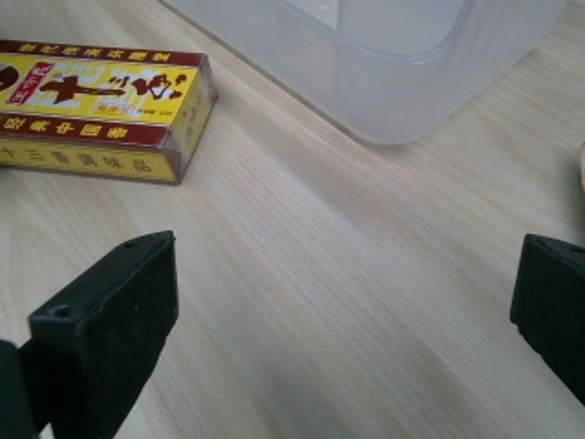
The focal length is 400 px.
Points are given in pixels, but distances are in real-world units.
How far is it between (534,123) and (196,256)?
159 mm

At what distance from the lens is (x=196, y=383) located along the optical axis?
123mm

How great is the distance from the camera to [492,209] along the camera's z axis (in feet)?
0.499

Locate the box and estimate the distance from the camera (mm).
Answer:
[68, 105], 162 mm

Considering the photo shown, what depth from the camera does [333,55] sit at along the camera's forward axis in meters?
0.142

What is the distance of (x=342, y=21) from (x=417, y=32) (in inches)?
1.69

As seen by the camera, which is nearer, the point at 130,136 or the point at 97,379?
the point at 97,379

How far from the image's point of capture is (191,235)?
15.3cm

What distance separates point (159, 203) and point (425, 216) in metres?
0.105

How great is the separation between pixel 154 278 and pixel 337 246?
0.268 ft

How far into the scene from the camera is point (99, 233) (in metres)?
0.155

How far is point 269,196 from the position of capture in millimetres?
161

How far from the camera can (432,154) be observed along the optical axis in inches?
6.65

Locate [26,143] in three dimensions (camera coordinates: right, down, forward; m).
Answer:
(-0.103, -0.029, 0.156)

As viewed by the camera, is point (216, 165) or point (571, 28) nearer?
point (216, 165)

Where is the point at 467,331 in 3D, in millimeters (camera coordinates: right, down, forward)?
(56, 36, 126)

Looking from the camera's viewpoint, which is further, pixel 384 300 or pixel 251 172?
pixel 251 172

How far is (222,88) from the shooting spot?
200 mm

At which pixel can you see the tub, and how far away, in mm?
[403,63], 124 mm
